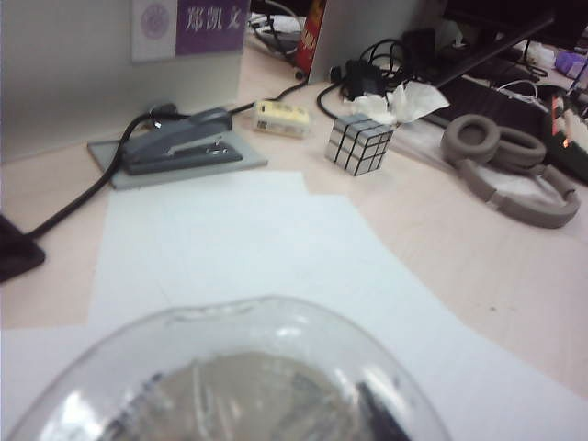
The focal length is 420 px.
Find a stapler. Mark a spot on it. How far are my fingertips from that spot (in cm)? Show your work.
Where the fingertips would meet: at (261, 388), depth ~ 9.5 cm
Stapler: at (188, 142), depth ~ 45.4 cm
Forward = object depth - fingertip depth = 45.4 - 9.5 = 35.9 cm
Right of the fingertips ~ -11.4 cm
Down from the fingertips ~ -12.3 cm
Straight-line distance = sqrt(forward**2 + right**2 + down**2) = sqrt(35.9**2 + (-11.4)**2 + (-12.3)**2) = 39.6 cm
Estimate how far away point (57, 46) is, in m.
0.393
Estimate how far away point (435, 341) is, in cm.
34.7
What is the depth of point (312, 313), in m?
0.337
